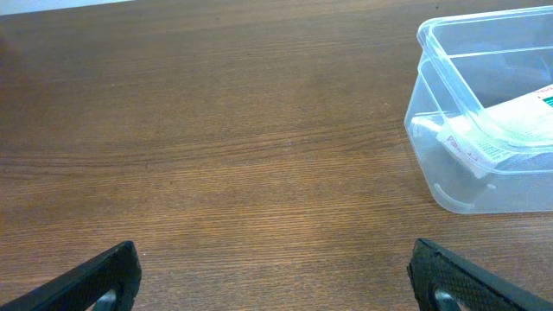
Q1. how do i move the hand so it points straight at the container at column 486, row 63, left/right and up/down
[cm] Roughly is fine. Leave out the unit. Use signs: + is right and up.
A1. [+18, +4]

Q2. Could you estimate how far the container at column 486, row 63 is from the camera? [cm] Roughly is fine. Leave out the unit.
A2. 24

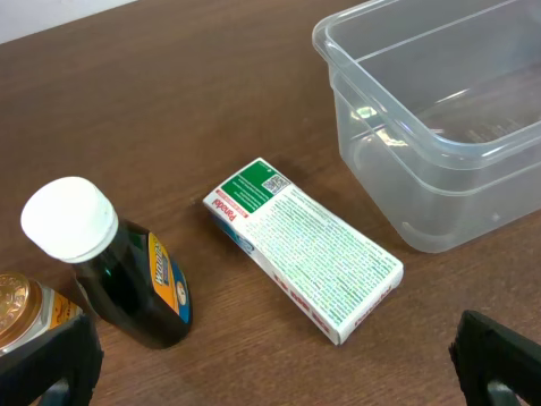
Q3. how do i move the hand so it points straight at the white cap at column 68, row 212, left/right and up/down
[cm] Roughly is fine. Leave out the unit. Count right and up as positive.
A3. [-8, +1]

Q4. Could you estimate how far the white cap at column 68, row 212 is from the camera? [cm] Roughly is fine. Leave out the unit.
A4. 14

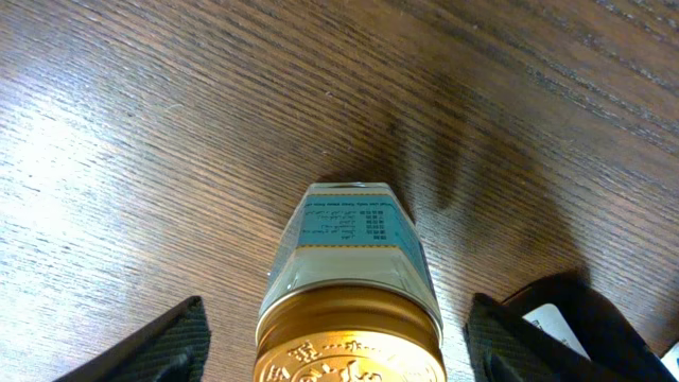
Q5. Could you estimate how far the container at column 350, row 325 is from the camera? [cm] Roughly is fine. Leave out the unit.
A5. 7

